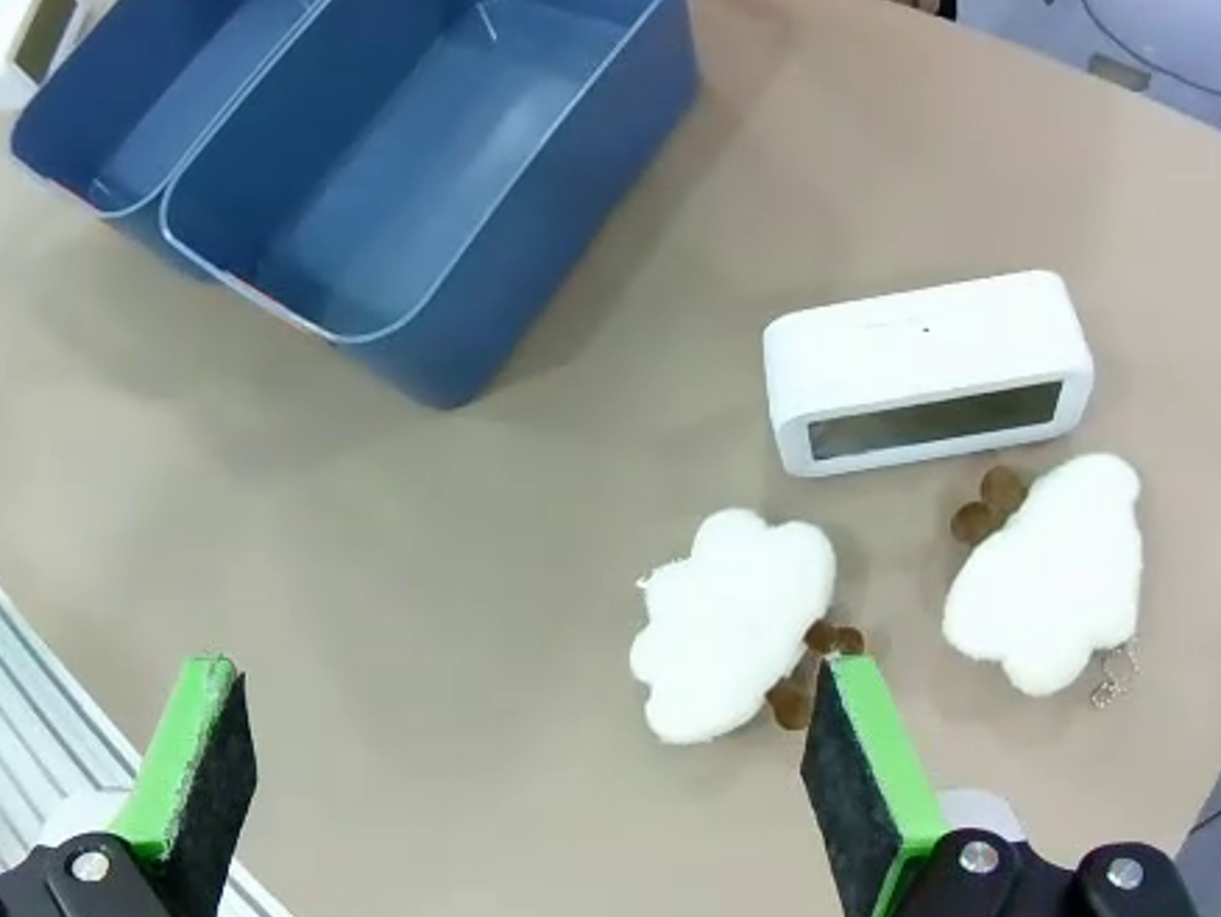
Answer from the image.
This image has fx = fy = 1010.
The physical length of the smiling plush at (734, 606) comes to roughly 10.1 cm.
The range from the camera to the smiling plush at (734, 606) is 39.9 cm.
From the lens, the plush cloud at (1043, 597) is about 35.1 cm away.
